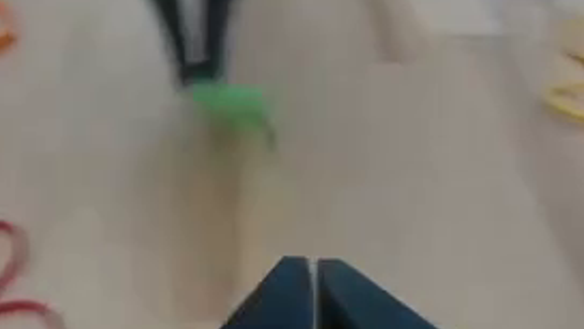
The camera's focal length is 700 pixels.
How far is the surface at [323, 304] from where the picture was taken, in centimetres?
9.0 cm
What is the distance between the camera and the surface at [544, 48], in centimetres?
33.5 cm
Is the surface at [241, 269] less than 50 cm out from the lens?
Yes
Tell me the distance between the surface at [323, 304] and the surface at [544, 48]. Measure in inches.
11.1 in
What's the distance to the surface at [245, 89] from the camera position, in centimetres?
28.5 cm
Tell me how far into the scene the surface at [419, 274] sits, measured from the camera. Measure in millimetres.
229 mm
